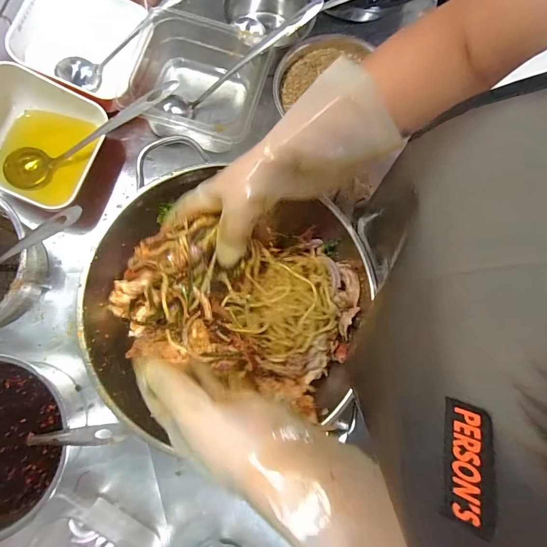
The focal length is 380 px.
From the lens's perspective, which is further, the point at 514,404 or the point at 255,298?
the point at 255,298

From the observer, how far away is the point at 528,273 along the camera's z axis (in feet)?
0.68

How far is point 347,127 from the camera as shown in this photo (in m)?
0.35

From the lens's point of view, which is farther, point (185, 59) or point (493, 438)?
point (185, 59)

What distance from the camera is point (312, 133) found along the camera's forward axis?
350 millimetres

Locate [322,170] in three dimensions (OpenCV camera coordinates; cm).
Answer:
(4.7, -10.4, 37.8)

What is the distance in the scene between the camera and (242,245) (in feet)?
1.29

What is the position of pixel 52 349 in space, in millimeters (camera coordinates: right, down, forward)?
(-295, 99, 483)

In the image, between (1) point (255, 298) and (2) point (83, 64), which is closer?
(1) point (255, 298)

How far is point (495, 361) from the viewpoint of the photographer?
214 millimetres

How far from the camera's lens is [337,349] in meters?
0.47

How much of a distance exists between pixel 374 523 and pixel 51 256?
47.5 centimetres

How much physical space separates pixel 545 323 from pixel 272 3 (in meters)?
0.61

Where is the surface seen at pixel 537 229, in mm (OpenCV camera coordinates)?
(131, -23, 204)

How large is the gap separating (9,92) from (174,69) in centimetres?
22.6

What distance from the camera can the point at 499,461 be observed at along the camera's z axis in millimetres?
212

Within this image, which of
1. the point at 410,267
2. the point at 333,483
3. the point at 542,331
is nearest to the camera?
the point at 542,331

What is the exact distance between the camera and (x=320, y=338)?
1.486ft

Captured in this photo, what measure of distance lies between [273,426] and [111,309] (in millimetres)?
244

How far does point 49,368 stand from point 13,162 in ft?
0.91

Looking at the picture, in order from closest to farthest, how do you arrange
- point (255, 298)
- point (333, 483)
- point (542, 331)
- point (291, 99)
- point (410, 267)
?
point (542, 331)
point (410, 267)
point (333, 483)
point (255, 298)
point (291, 99)

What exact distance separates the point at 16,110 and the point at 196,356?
415 millimetres

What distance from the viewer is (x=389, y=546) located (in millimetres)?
278
